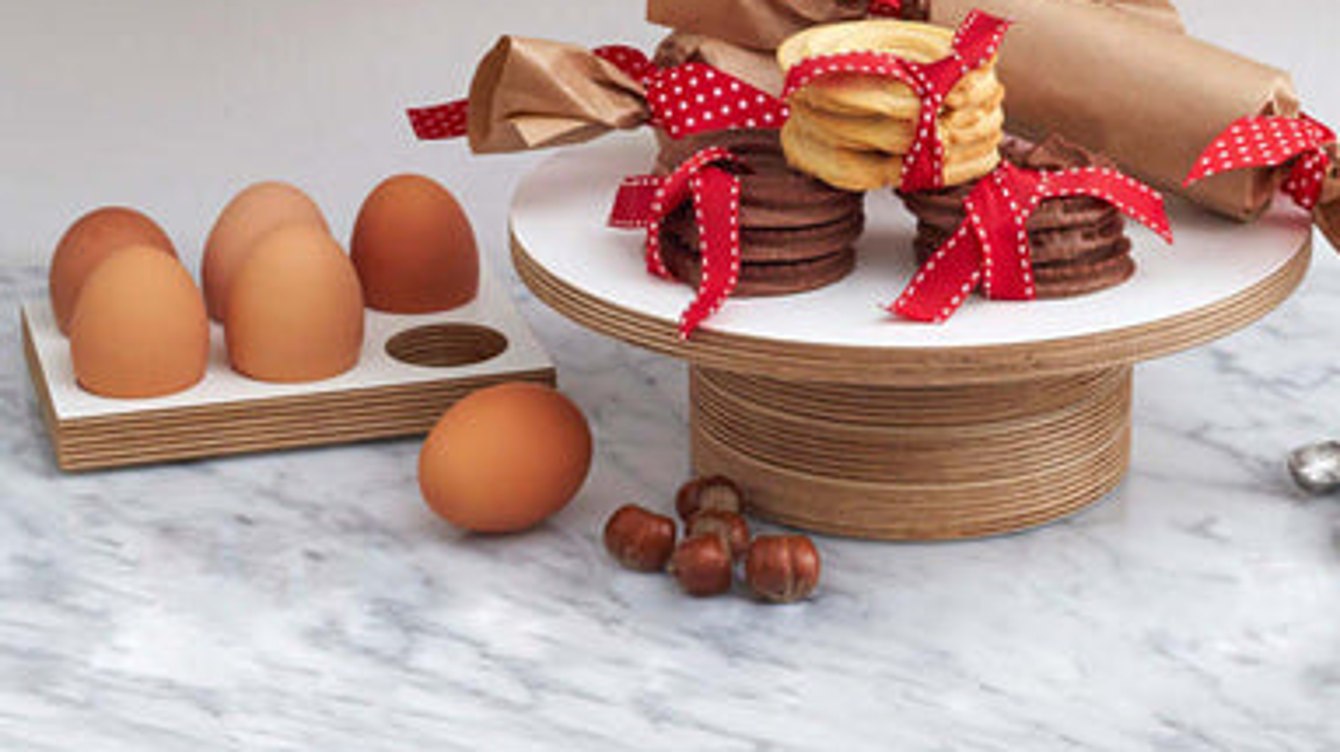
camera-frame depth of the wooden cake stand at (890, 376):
149 centimetres
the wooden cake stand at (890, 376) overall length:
27 centimetres
